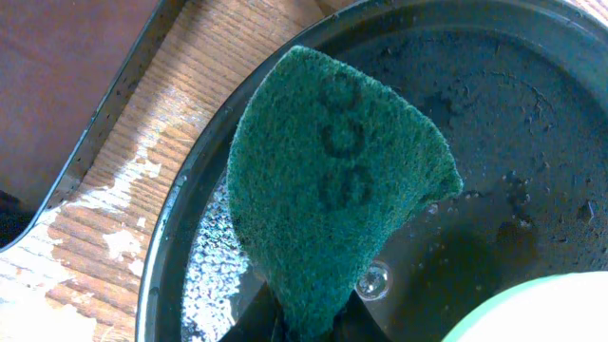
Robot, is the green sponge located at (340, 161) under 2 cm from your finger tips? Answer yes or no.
no
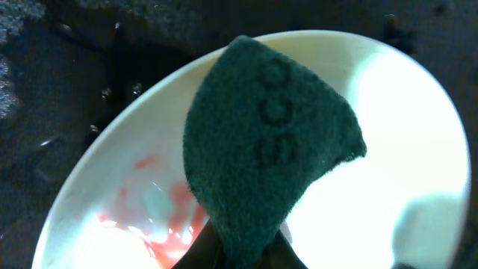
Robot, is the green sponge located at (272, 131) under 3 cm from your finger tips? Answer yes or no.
no
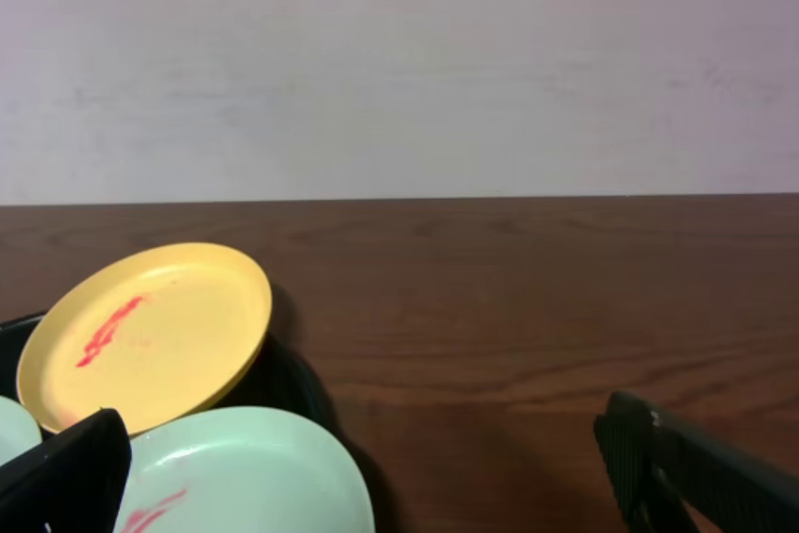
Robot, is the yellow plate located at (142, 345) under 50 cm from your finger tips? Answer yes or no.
yes
